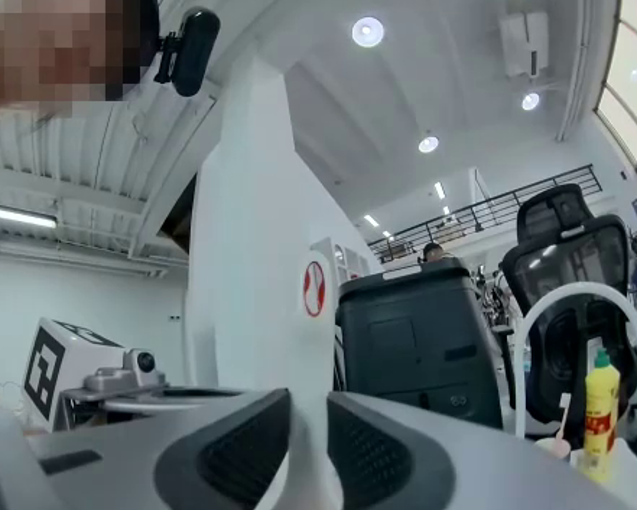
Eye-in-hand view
what is distance of the squeegee at <257, 250> to the camera
Roughly is fine. Don't use digits.
Fifty-four centimetres

How far into the scene is the point at <392, 299>, counting from the camera? Roughly is fine. Don't use digits.
Seventy-two centimetres

How far does the point at <454, 182> lie from the point of view of this shot? Roughly is fine. Don't use digits.
Five hundred forty centimetres

What's the distance from my viewpoint to the point at <181, 357>? Roughly is fine. Don't use digits.
Three hundred two centimetres

Is the distance from the camera to the point at <436, 296> greater than the distance to the point at <129, 324>?
No

Estimate depth: the point at <343, 113>. Roughly is fine. Don't use digits.
Four hundred twelve centimetres

How much is the distance from the squeegee at <257, 250> to the point at <343, 113>? Roughly is fine. Don't use digits.
Four hundred sixty-four centimetres

what is distance of the point at <178, 166> to the camera
Roughly is fine. Don't use digits.
One hundred sixty centimetres

